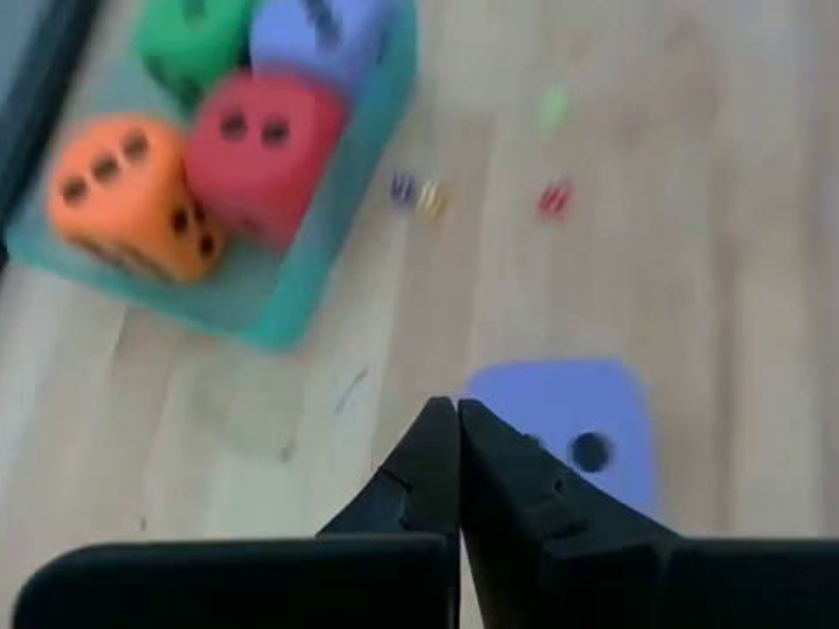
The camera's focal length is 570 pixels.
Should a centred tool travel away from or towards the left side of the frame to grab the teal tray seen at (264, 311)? Towards
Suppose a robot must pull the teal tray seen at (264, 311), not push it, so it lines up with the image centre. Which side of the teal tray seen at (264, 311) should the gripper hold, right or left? Right
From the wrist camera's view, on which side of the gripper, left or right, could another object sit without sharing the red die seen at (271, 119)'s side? Right
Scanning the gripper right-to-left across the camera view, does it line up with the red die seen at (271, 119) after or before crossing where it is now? After
